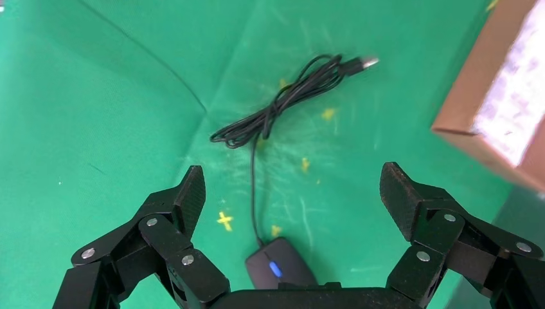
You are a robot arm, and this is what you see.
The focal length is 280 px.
Checking: how far is the box at pixel <495, 116> from my camera right now?
Options: 155.1 centimeters | 73.7 centimeters | 16.6 centimeters | 35.0 centimeters
Answer:
35.0 centimeters
Checking: how far is the mouse at pixel <280, 271> from my camera right now?
Options: 56.2 centimeters | 28.8 centimeters
Answer:
28.8 centimeters
Checking: how far is pixel <253, 16> from my camera right now?
Options: 23.9 centimeters | 51.3 centimeters | 109.9 centimeters | 235.4 centimeters
Answer:
23.9 centimeters
Checking: how far is pixel <153, 95> from my camera right now?
Options: 22.8 centimeters | 9.3 centimeters | 5.9 centimeters | 14.5 centimeters
Answer:
22.8 centimeters
Checking: how far is pixel <225, 37> from my camera right now?
Options: 39.9 centimeters | 23.6 centimeters
Answer:
23.6 centimeters
Checking: how far is pixel <52, 76> from my camera right now?
Options: 20.4 centimeters | 43.3 centimeters
Answer:
20.4 centimeters
